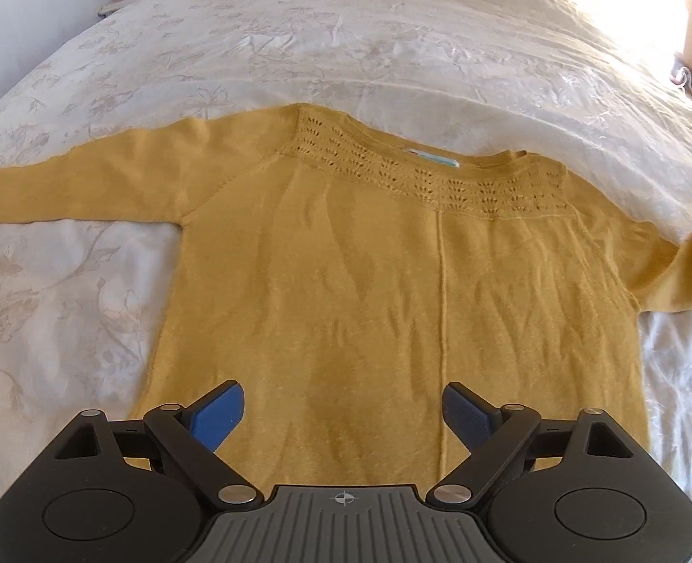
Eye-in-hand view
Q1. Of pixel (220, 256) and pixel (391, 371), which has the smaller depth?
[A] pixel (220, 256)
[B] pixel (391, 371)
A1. B

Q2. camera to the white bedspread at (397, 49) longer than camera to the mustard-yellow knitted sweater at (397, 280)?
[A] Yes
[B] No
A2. A

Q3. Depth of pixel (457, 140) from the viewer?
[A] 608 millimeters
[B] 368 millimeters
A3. B

